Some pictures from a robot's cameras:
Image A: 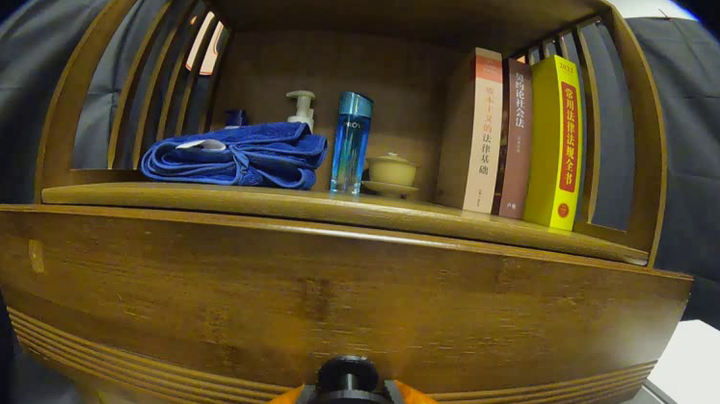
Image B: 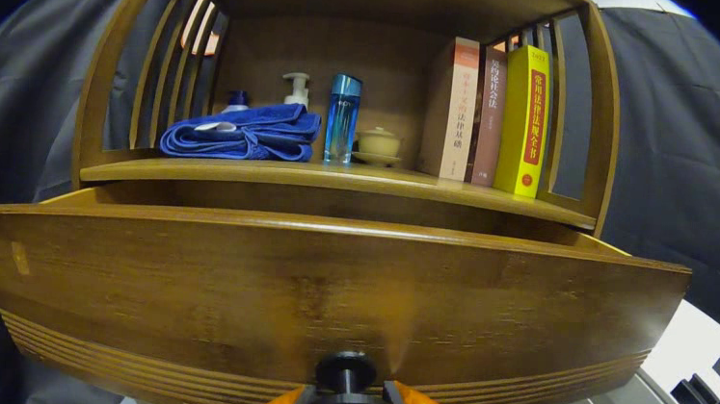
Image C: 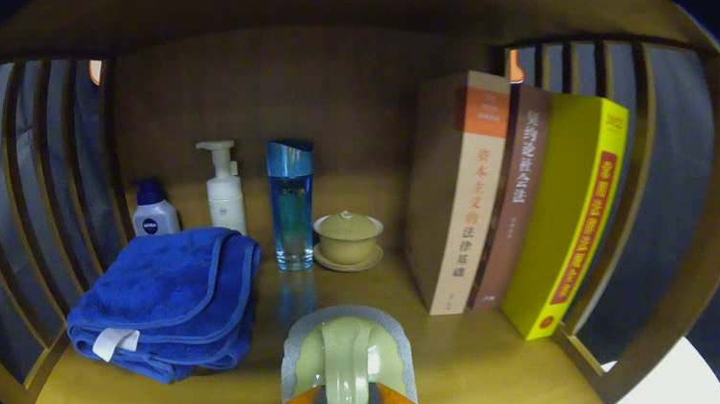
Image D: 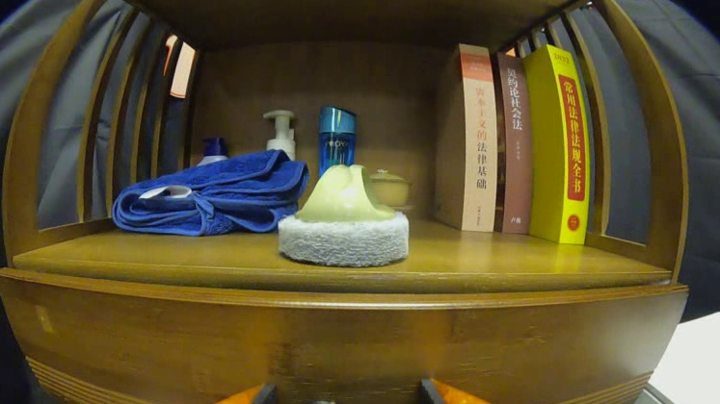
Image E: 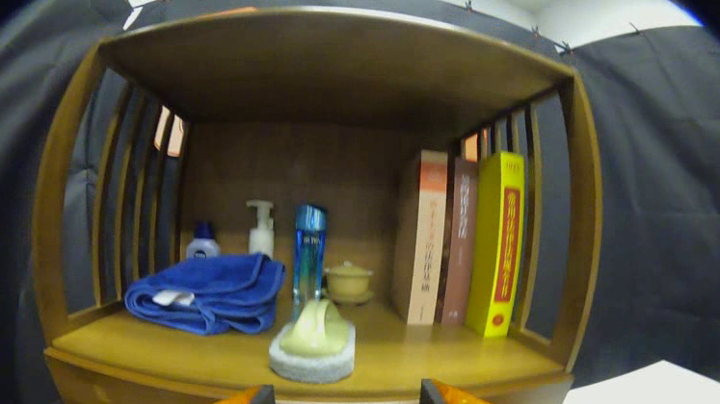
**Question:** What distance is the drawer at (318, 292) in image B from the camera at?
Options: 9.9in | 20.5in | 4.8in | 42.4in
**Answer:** 4.8in

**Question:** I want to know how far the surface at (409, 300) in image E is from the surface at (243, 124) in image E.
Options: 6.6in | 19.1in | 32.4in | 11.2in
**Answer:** 19.1in

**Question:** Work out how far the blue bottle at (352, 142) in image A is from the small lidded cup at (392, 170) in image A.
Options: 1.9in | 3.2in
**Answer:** 3.2in

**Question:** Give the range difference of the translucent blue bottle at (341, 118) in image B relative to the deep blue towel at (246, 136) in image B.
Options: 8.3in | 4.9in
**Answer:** 8.3in

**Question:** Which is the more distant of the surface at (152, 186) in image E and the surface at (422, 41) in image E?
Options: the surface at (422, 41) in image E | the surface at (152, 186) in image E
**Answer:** the surface at (152, 186) in image E

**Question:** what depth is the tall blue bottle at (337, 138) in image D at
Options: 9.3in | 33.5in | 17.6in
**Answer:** 17.6in

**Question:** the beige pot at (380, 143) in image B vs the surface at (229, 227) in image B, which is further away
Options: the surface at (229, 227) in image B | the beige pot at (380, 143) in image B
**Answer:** the beige pot at (380, 143) in image B

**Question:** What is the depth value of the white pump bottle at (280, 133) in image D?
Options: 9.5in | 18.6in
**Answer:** 18.6in

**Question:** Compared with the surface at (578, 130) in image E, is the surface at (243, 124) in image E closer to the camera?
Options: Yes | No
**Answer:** No

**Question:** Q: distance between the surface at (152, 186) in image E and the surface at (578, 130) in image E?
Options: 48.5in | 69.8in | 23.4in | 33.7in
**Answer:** 23.4in

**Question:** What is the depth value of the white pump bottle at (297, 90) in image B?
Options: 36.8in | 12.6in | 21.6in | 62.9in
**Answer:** 21.6in

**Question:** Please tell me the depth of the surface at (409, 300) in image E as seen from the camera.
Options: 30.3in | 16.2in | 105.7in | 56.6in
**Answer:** 16.2in

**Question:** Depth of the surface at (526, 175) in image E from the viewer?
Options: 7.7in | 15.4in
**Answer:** 15.4in

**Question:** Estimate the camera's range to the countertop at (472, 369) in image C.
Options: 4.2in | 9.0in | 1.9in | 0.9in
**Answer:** 9.0in

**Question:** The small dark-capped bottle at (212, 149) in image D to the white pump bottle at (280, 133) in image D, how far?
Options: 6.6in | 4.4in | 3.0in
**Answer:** 4.4in

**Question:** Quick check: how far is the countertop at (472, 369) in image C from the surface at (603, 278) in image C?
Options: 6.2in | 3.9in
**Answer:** 6.2in

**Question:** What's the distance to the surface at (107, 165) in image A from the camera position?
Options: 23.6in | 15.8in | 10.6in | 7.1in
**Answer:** 10.6in

